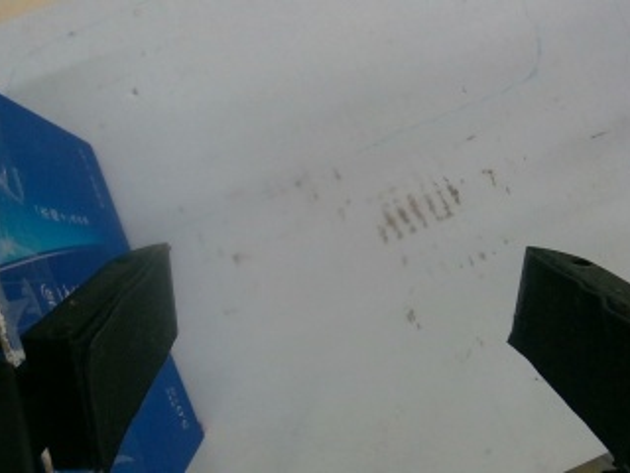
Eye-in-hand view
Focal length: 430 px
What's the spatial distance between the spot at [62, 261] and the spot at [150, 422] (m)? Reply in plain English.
The segment joining the spot at [62, 261] and the spot at [150, 422] has a length of 0.110 m.
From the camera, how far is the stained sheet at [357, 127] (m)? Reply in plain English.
The stained sheet at [357, 127] sits 0.344 m from the camera.
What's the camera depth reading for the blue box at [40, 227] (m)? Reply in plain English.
From the viewpoint of this photo, the blue box at [40, 227] is 0.212 m away.
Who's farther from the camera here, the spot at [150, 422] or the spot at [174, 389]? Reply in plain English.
In this photo, of the spot at [150, 422] and the spot at [174, 389], the more distant one is the spot at [174, 389].
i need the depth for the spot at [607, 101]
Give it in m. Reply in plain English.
From the look of it, the spot at [607, 101] is 0.356 m from the camera.
